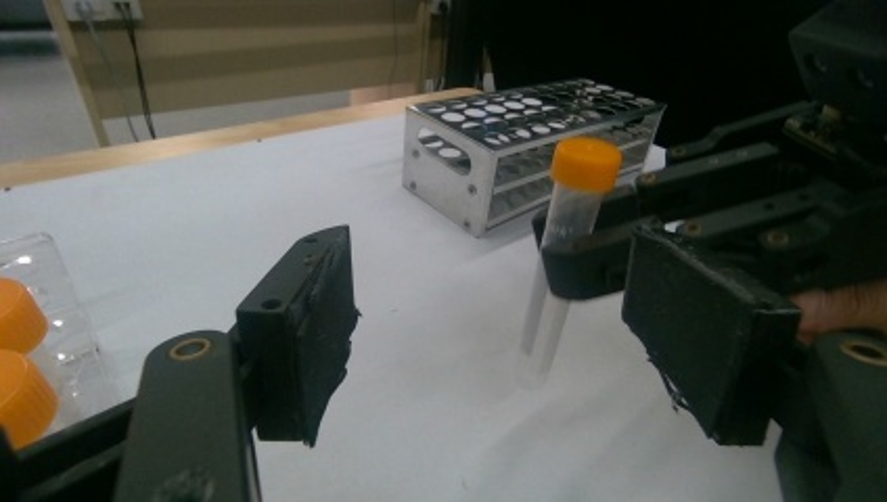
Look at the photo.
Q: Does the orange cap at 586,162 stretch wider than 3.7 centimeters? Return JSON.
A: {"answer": false}
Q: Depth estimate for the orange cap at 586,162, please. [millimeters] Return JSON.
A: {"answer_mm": 139}
